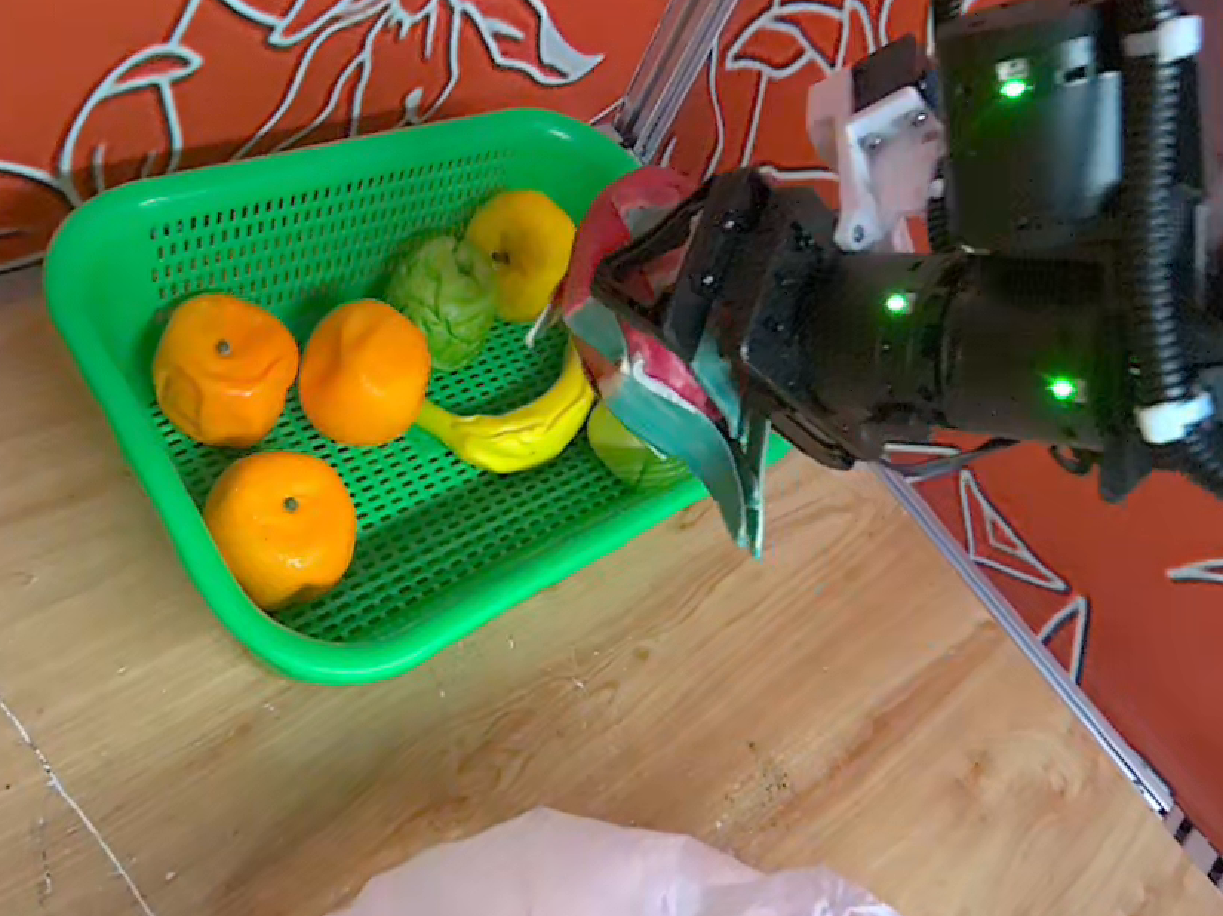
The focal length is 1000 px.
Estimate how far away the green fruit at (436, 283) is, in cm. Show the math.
True size ≈ 7.1 cm
Edge pixels: (406, 243), (484, 346)
Apparent size = √((484 − 406)² + (346 − 243)²) = 129 px
Depth = focal length × true size ÷ apparent size = 1000 × 7.1 ÷ 129 = 55.0 cm
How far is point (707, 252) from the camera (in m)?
0.367
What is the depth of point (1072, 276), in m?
0.290
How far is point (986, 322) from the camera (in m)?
0.309
